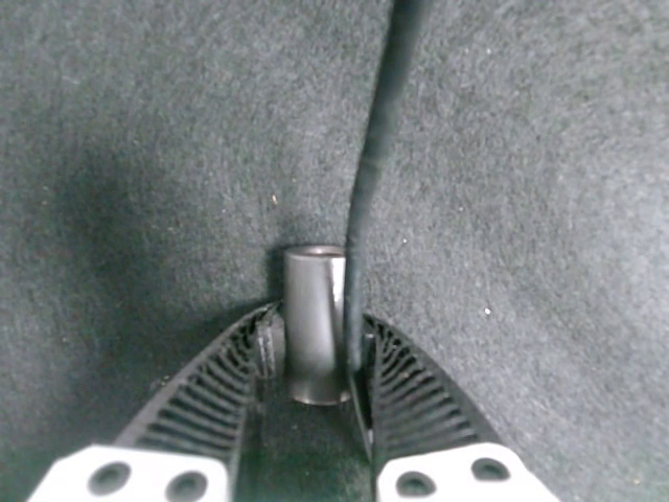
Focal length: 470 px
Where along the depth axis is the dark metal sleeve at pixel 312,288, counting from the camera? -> roughly 0.10 m
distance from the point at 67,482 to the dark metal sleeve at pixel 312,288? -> roughly 0.05 m
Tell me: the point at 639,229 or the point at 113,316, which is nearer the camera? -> the point at 639,229
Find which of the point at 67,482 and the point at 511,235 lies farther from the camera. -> the point at 511,235
